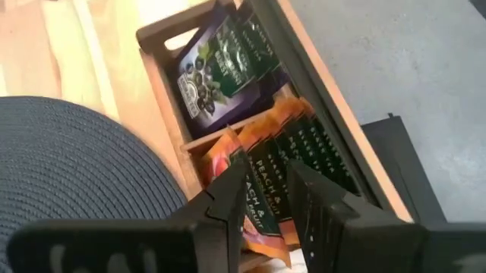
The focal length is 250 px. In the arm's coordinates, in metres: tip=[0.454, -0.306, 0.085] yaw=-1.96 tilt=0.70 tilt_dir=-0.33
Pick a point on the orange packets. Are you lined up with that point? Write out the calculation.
Orange packets: at (270, 178)
Going straight down, the gripper lands at: (265, 183)
Error right in the image: about 0.002 m
Error up in the image: about 0.002 m
Image right, in the arm's axes = (cos(yaw), sin(yaw)) = (cos(-1.96), sin(-1.96)) = (-0.379, -0.925)
Image up, in the arm's axes = (-sin(yaw), cos(yaw)) = (0.925, -0.379)
Move = error right * image right + error up * image up = 0.002 * (-0.379, -0.925) + 0.002 * (0.925, -0.379) = (0.001, -0.003) m
New position = tip + move = (0.454, -0.306) + (0.001, -0.003) = (0.455, -0.309) m
Distance to move = sqrt(0.001^2 + (-0.003)^2) = 0.003 m
Lined up (within 0.02 m)? 0.003 < 0.02, so yes
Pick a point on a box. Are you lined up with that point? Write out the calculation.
Box: at (162, 70)
Going straight down, the gripper lands at: (265, 183)
Error right in the image: about -0.071 m
Error up in the image: about 0.084 m
Image right, in the arm's axes = (cos(yaw), sin(yaw)) = (cos(-1.96), sin(-1.96)) = (-0.379, -0.925)
Image up, in the arm's axes = (-sin(yaw), cos(yaw)) = (0.925, -0.379)
Move = error right * image right + error up * image up = -0.071 * (-0.379, -0.925) + 0.084 * (0.925, -0.379) = (0.105, 0.034) m
New position = tip + move = (0.454, -0.306) + (0.105, 0.034) = (0.559, -0.272) m
Distance to move = sqrt(0.105^2 + 0.034^2) = 0.110 m
Lined up (within 0.02 m)? 0.110 >= 0.02, so no
